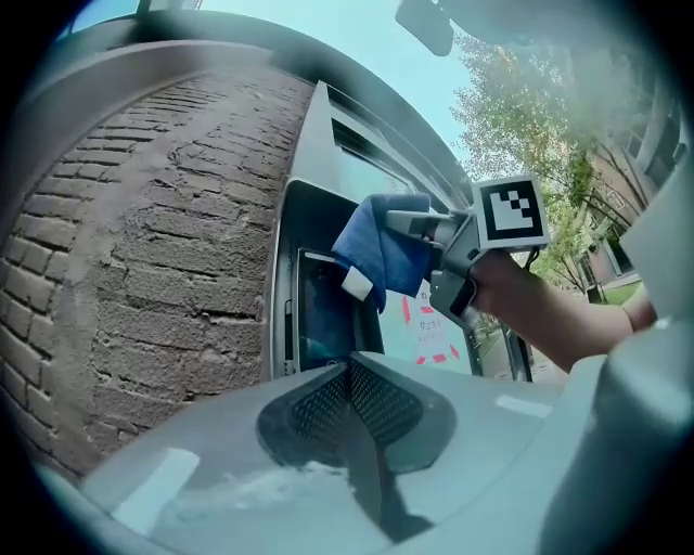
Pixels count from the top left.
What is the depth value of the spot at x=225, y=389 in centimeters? 18.5
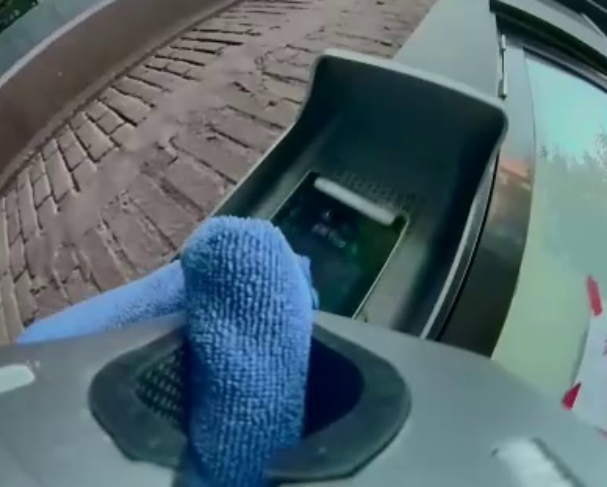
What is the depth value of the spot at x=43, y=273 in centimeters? 28.6
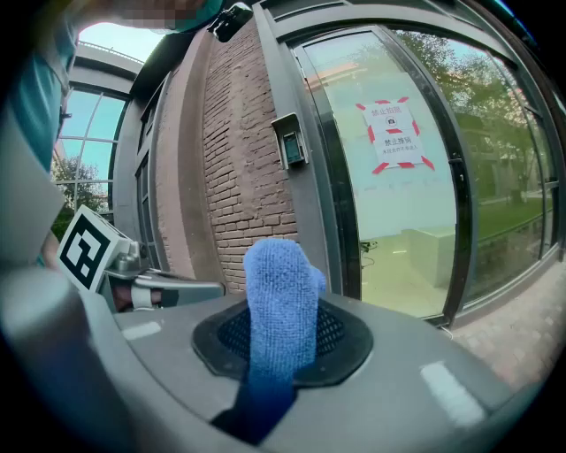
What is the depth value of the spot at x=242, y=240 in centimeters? 96.7
